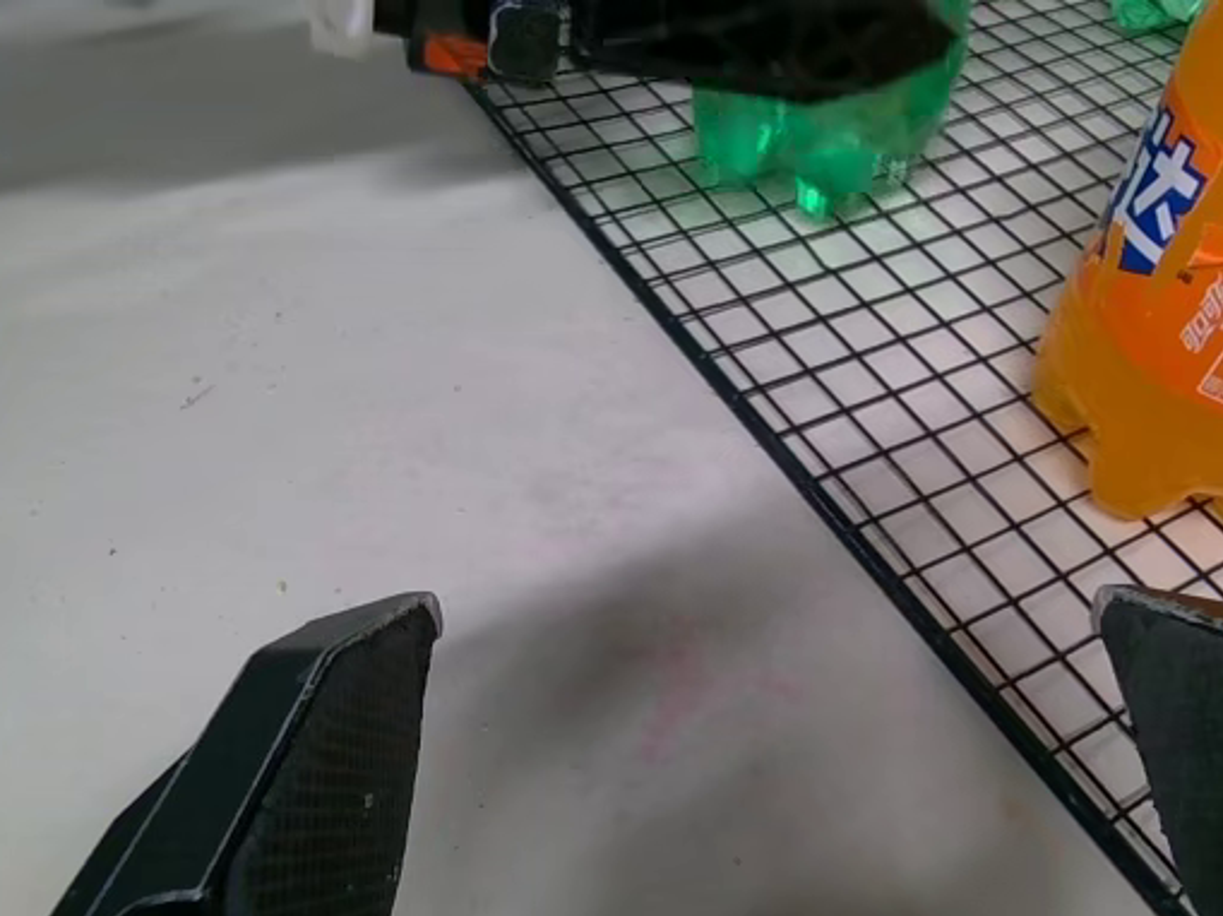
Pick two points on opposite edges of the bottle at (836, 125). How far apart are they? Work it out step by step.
Physical size ≈ 5.9 cm
Edges: (704, 173), (950, 84)
Size in the image = √((950 - 704)² + (173 - 84)²) = 262 px
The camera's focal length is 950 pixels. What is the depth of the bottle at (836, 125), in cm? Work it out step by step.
Depth = focal length · physical size / size in the image = 950 · 5.9 / 262 = 21.4 cm
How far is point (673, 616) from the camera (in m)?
0.157
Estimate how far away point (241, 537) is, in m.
0.160
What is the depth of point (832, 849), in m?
0.136
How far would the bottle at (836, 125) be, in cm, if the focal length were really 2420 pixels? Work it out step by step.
Depth = focal length · physical size / size in the image = 2420 · 5.9 / 262 = 54.5 cm
